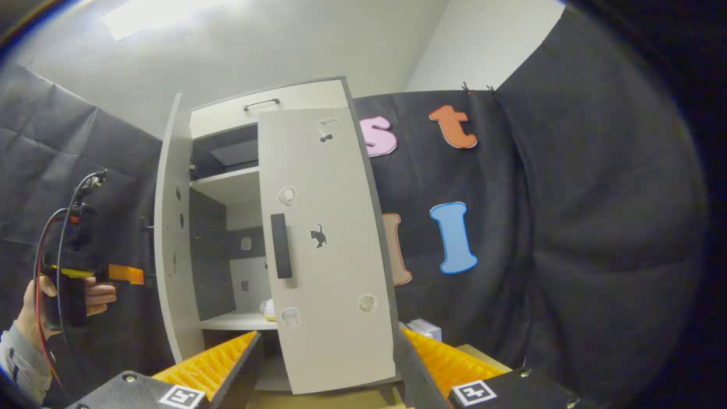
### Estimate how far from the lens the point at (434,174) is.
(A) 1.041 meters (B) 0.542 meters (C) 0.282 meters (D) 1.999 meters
A

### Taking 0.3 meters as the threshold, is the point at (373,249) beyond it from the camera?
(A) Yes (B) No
A

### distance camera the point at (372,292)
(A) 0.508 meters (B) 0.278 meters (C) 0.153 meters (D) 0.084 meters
A

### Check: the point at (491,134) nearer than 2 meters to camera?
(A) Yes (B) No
A

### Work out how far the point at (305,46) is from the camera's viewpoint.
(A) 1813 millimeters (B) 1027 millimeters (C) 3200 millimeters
A

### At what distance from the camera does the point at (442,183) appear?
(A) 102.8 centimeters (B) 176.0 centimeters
A

